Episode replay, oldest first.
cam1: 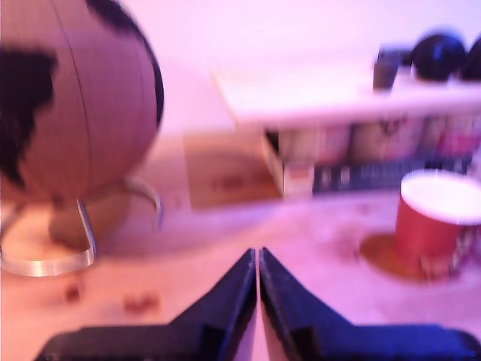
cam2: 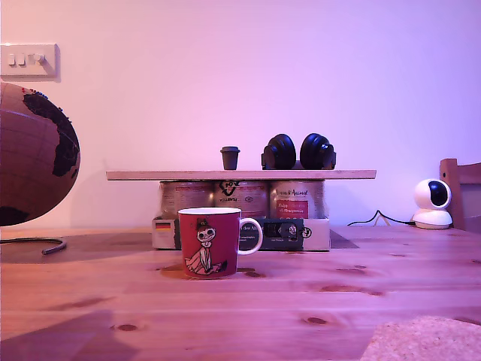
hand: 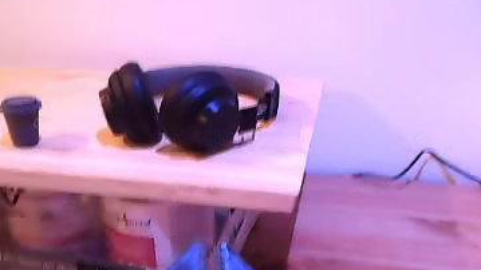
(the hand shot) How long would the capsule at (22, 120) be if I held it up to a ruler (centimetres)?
4.7 cm
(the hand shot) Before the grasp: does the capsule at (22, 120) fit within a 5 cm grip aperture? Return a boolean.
true
